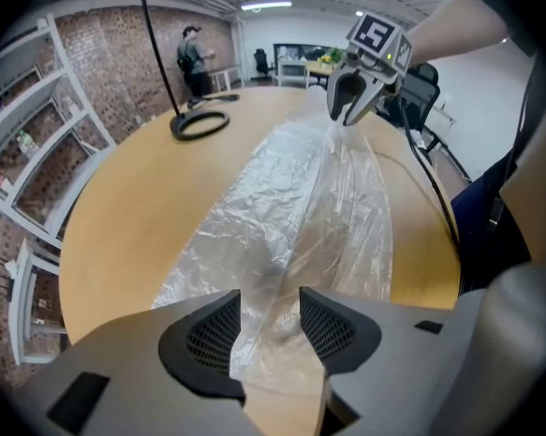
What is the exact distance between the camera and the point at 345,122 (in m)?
0.208

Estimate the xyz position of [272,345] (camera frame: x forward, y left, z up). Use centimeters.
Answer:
(9.9, 0.0, -11.1)

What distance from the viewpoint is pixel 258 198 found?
0.175 m

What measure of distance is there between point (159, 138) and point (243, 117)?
23.9cm

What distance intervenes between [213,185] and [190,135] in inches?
7.26

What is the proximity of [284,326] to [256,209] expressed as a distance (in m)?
0.126

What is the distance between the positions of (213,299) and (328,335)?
83mm

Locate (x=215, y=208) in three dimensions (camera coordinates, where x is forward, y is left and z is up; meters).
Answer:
(0.170, 0.072, 0.012)

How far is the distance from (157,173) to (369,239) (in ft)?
1.159

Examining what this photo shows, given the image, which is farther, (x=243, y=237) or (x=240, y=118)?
(x=240, y=118)

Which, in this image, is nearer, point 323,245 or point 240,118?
point 323,245

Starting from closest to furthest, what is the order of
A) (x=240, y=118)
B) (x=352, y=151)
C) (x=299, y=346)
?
(x=299, y=346)
(x=352, y=151)
(x=240, y=118)

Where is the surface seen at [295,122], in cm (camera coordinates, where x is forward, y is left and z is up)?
(28.7, -5.3, 22.0)

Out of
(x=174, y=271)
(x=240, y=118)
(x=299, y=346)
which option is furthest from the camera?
(x=240, y=118)

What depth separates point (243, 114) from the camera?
32.3cm

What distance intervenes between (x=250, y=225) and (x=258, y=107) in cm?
38.4

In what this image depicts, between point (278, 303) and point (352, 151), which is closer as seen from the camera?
point (278, 303)

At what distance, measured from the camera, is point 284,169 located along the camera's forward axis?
202 millimetres

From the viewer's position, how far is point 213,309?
7.7 centimetres

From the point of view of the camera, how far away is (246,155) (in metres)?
0.224

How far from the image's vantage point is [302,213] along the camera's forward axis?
16.4cm

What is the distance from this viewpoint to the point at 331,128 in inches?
10.74

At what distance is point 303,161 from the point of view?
0.212 m
